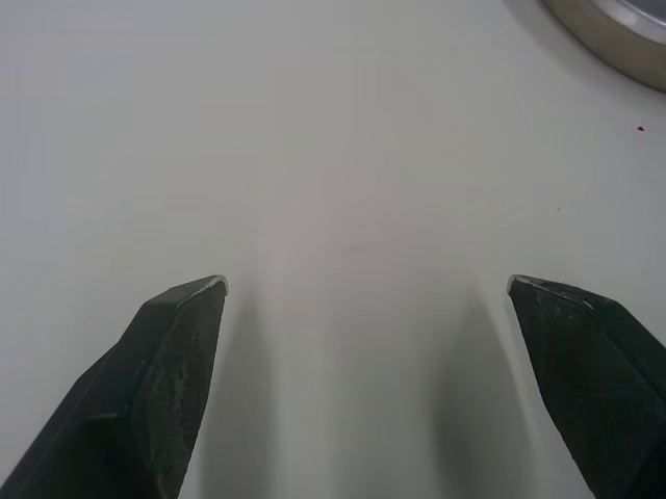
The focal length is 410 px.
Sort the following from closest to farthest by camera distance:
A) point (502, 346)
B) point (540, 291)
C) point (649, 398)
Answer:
point (649, 398), point (540, 291), point (502, 346)

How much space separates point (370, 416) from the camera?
0.10 m

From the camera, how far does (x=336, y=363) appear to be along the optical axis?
110 millimetres

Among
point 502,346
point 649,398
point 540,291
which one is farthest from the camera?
point 502,346

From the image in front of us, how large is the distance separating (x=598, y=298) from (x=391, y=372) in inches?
2.08

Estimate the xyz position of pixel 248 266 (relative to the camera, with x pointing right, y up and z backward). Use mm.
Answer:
(-26, -5, -122)

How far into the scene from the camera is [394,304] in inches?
4.58

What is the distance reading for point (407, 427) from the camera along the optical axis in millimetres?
102

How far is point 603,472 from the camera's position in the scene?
0.07m

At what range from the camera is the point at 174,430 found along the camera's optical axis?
0.07m

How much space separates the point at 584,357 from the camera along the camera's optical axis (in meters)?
0.07

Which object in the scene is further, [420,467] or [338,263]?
[338,263]

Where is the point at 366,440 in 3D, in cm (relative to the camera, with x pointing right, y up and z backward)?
(0.8, -4.8, -10.2)

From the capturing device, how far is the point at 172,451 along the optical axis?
0.07 meters

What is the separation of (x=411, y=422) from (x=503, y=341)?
32 millimetres

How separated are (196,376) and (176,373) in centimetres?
1.0

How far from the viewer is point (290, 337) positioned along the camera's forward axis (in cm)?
11.3

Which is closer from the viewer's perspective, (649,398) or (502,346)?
(649,398)

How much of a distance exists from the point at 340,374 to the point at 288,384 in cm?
1.4

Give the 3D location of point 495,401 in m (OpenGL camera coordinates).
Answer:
(0.040, -0.039, -0.103)

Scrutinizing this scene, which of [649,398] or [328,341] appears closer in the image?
[649,398]

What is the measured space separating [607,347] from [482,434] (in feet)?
0.15
